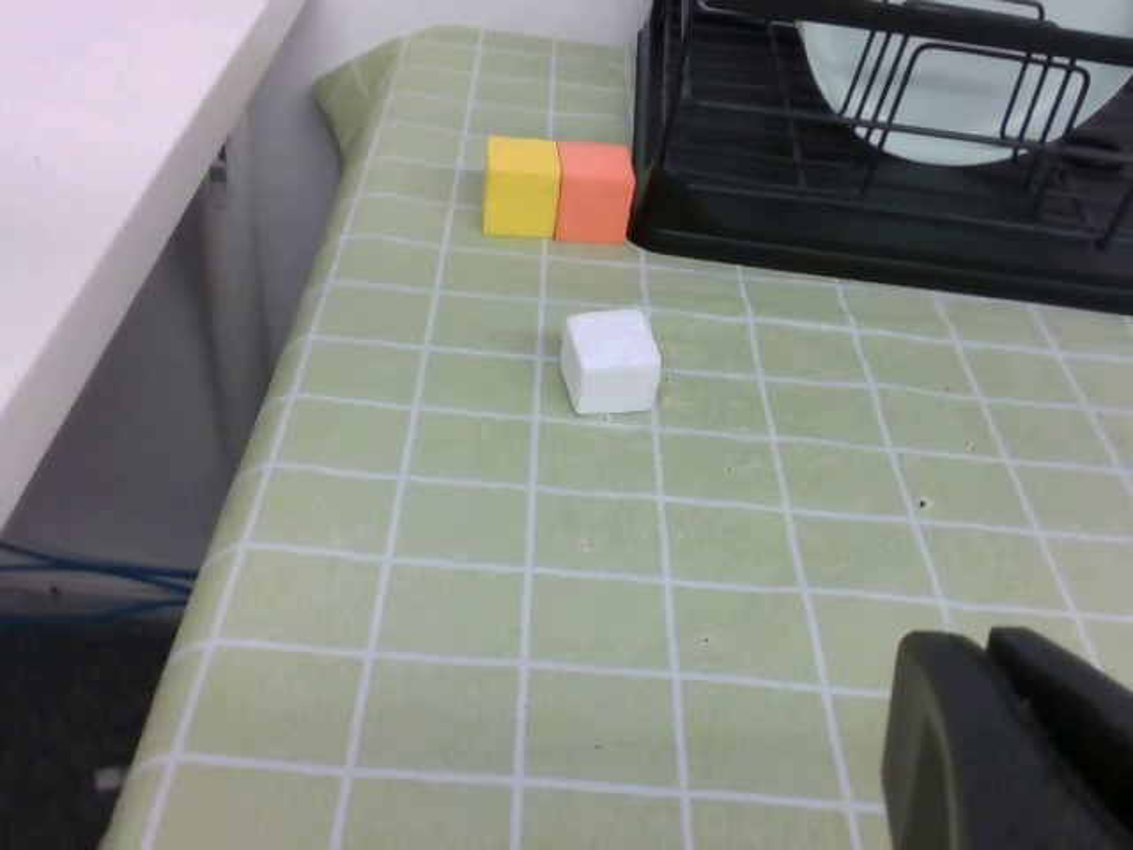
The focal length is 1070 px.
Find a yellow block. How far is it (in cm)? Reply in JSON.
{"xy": [524, 176], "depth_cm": 52.6}
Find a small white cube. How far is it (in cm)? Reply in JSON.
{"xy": [611, 358], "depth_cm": 43.6}
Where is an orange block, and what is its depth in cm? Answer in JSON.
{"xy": [595, 195], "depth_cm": 53.6}
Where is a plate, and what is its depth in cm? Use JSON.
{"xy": [958, 92], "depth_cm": 59.1}
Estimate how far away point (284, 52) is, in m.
0.788
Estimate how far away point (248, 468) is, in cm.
40.8
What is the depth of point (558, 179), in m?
0.528
